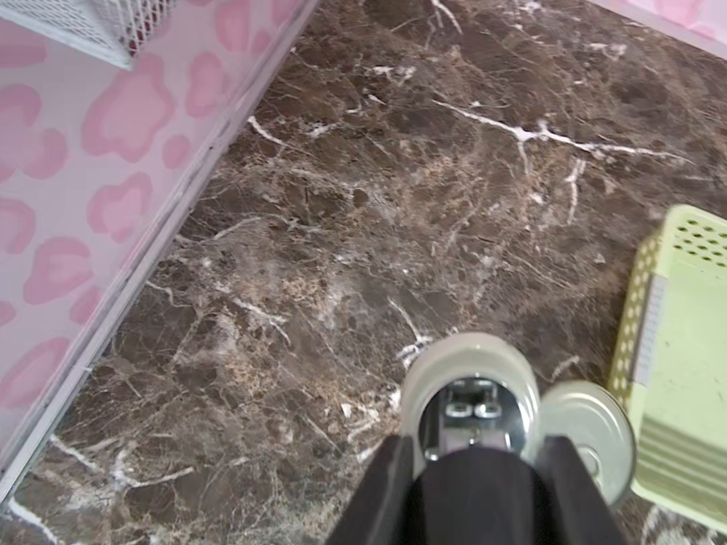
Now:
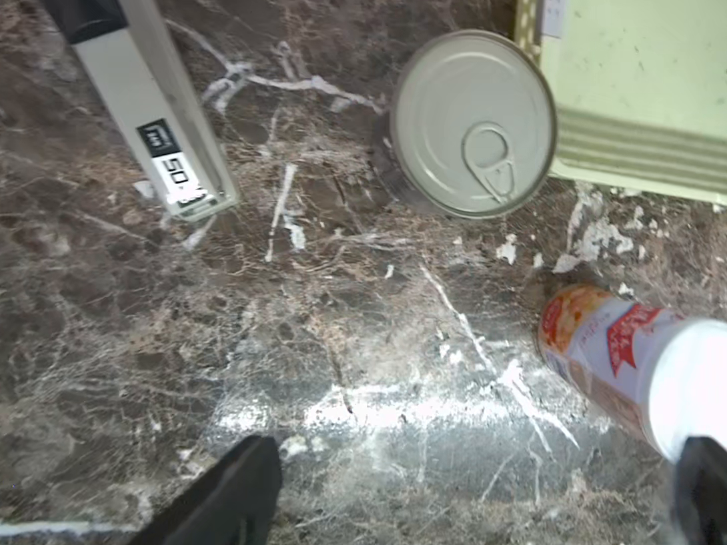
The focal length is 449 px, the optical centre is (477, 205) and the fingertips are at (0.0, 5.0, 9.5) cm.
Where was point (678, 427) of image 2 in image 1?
out of view
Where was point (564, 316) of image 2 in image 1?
out of view
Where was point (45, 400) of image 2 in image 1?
out of view
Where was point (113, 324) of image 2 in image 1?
[297, 505]
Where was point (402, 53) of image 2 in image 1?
[530, 349]
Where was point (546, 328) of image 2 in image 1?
out of view
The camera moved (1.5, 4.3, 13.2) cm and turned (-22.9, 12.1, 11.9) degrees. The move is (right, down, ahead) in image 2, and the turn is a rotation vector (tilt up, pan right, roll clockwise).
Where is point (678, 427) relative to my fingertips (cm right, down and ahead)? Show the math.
Same point in image 1: out of view, so can't triangulate
Depth ≈ 20.1 cm
Right of the camera ≈ 9.0 cm
Down from the camera ≈ 9.4 cm
Offset = (right, down, depth) - fingertips = (9.0, 9.4, 20.1) - (0.0, 5.0, 9.5) = (9.0, 4.4, 10.6) cm
Would closing now pinch that exact spot? no
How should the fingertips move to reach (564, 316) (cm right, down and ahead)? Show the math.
Same point in image 1: out of view, so can't triangulate
Depth ≈ 28.4 cm
Right of the camera ≈ 5.5 cm
Down from the camera ≈ 6.6 cm
Offset = (right, down, depth) - fingertips = (5.5, 6.6, 28.4) - (0.0, 5.0, 9.5) = (5.5, 1.6, 18.9) cm
Would closing now pinch that exact spot? no
